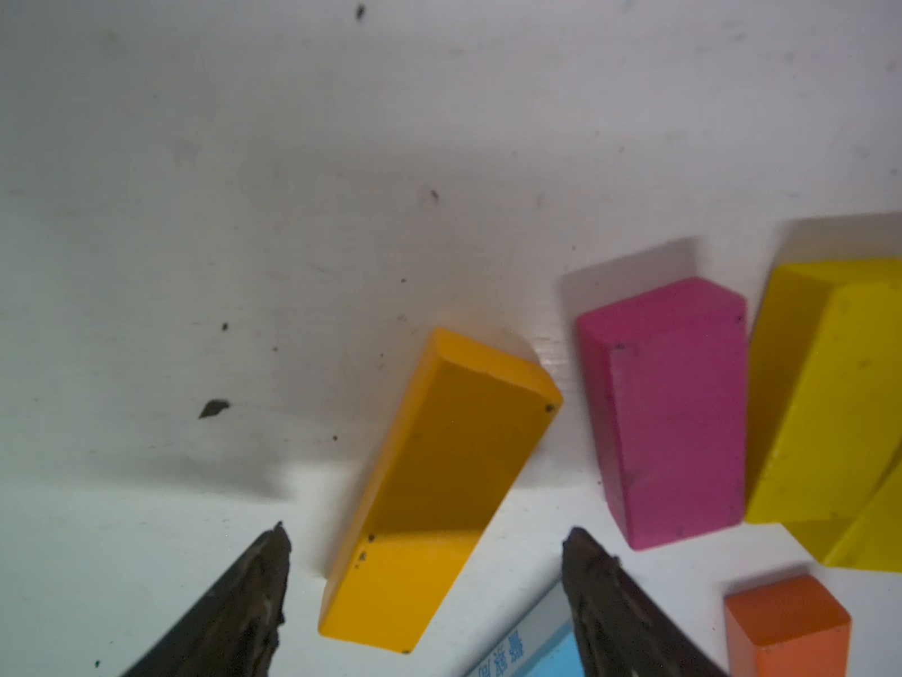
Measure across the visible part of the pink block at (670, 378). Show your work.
Physical size ~ 6.3 cm
Edge pixels: (656, 289), (697, 535)
Size in pixels = sqrt((697 - 656)**2 + (535 - 289)**2) = 249 px
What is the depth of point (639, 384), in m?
0.080
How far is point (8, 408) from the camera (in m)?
0.094
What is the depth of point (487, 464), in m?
0.087
